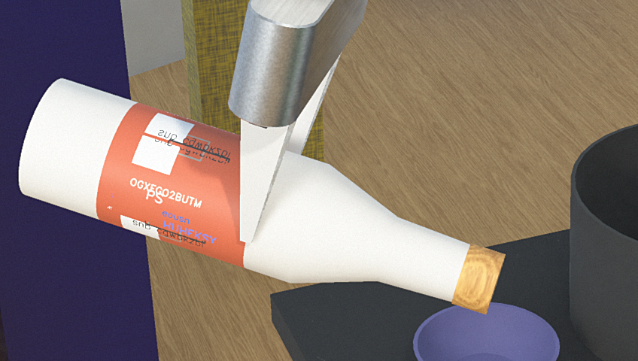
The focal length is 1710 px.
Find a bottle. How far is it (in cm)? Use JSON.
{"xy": [201, 200], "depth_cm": 79.8}
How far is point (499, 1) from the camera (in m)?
4.022
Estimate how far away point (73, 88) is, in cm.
82.5
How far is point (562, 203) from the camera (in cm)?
323.7
